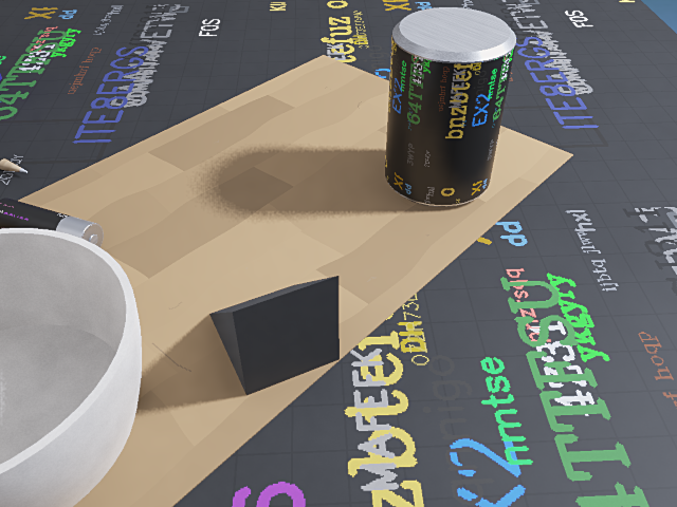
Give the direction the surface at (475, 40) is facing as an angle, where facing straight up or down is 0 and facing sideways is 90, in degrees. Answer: 0 deg
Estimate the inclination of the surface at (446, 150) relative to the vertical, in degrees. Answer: 0 deg
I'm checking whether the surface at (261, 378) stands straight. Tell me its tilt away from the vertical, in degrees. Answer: 0 deg
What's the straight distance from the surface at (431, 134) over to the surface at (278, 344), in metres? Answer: 0.17 m
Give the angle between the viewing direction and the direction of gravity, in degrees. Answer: 48 deg
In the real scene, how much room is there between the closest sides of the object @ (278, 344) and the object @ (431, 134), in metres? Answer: 0.11 m
